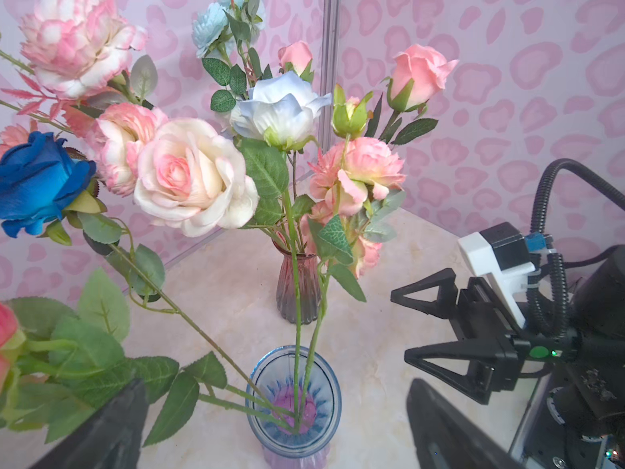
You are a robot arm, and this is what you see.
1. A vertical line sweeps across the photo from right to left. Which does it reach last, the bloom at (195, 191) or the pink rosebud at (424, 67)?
The bloom.
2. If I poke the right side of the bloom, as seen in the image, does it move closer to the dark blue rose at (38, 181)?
Yes.
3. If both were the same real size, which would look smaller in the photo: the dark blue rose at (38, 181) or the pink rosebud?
The pink rosebud.
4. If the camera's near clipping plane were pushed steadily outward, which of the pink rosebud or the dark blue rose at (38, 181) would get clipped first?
The dark blue rose.
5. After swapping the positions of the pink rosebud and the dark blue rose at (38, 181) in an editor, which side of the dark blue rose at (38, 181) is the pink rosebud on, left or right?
Left.
